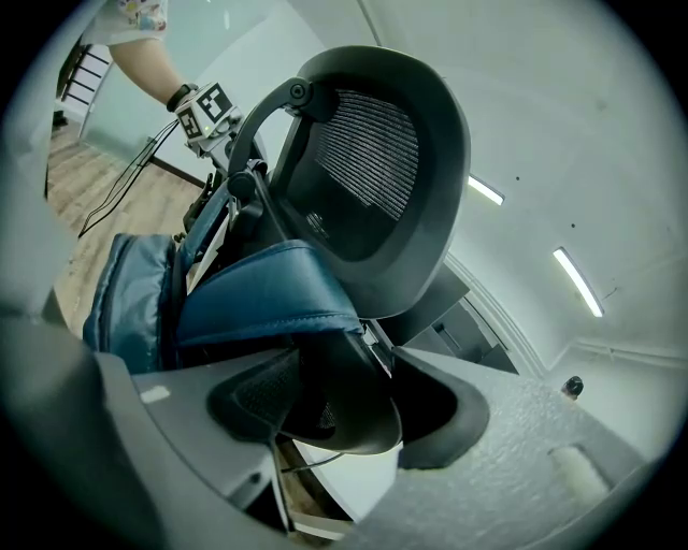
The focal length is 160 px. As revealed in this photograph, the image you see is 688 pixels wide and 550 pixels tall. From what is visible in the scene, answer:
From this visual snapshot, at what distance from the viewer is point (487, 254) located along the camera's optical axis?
2601mm

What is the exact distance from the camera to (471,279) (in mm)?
2631

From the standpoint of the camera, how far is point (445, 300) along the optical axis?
17.37 inches

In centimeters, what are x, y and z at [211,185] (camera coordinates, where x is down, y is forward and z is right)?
(-48.9, 71.4, -76.9)

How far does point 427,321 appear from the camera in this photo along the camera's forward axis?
0.441 meters

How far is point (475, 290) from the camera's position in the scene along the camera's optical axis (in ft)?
8.425

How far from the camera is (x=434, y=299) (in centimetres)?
45.7

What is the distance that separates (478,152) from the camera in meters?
1.713

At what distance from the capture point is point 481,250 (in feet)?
8.814

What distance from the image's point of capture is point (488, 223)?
2.509 meters
